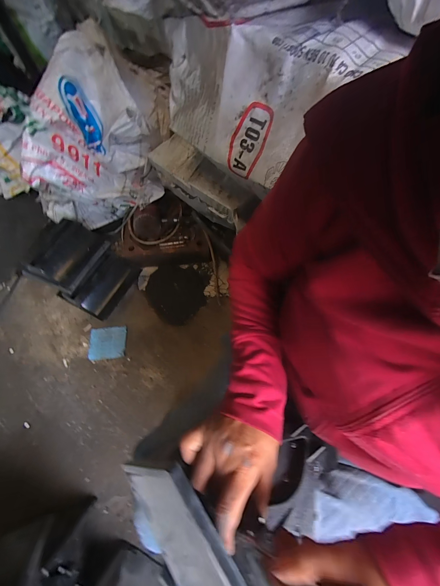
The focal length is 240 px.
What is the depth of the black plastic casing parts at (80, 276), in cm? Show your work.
Edges: (38, 239), (124, 294)
Physical size ≈ 39.7 cm
Size in pixels = √((124 - 38)² + (294 - 239)²) = 102 px
Depth = focal length · physical size / size in pixels = 240 · 39.7 / 102 = 93.4 cm
